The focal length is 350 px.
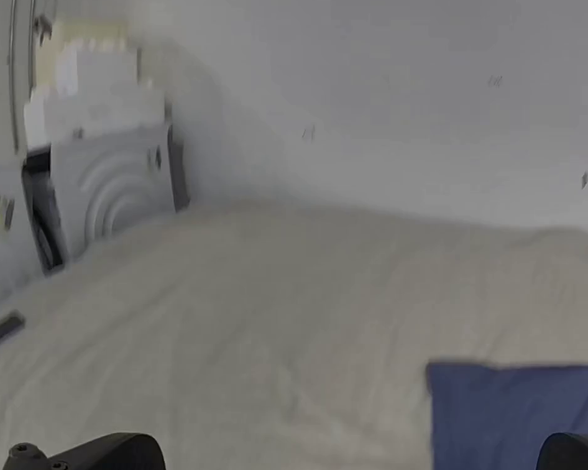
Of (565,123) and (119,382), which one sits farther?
(565,123)

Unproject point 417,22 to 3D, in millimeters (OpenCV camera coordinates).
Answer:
(372, -710, 977)

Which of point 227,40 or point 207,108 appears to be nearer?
point 227,40

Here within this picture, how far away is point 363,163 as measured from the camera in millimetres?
1214

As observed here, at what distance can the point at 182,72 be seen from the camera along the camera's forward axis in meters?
1.428

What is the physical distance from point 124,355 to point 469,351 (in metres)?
0.535

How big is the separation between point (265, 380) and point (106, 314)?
383mm

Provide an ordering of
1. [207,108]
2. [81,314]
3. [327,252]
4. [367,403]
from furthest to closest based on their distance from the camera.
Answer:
[207,108], [327,252], [81,314], [367,403]

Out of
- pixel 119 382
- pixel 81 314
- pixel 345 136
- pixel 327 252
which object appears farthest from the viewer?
pixel 345 136

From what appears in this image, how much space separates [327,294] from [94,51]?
1172 millimetres

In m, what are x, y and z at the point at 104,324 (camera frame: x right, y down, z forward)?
(-0.365, 0.158, 0.599)

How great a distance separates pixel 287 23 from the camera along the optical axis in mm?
1167

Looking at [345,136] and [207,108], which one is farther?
[207,108]

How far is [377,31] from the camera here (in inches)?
41.09

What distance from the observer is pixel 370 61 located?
1090 mm

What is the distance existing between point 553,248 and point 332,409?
30.34 inches

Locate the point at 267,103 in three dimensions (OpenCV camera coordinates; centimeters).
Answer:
(-11.1, -50.4, 130.4)

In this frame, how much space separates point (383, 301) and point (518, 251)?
45.1 centimetres

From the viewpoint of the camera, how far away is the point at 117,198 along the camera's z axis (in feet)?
3.930

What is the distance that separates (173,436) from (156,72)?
5.191 feet

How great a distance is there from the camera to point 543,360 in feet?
1.309

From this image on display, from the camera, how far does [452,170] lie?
3.539ft

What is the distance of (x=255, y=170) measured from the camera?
1.417 metres
